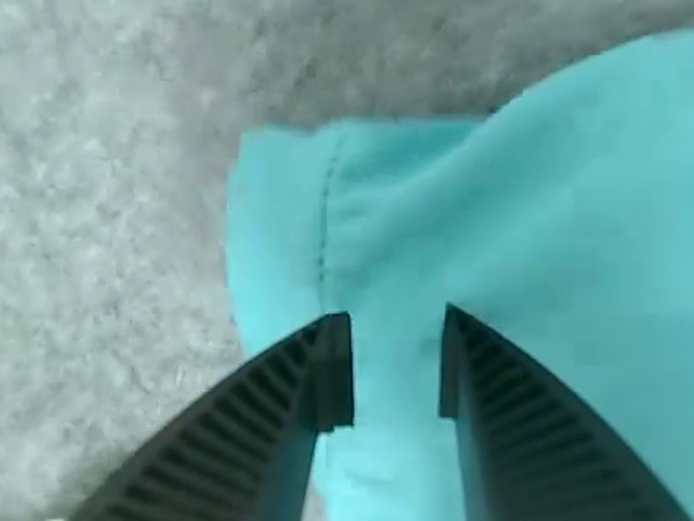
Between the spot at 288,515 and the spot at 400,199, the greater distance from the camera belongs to the spot at 400,199.
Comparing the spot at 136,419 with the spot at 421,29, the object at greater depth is the spot at 136,419.
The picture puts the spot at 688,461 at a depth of 14.9 cm.
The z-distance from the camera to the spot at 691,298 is 14.2 cm.
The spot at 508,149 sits 13.9 cm from the camera.
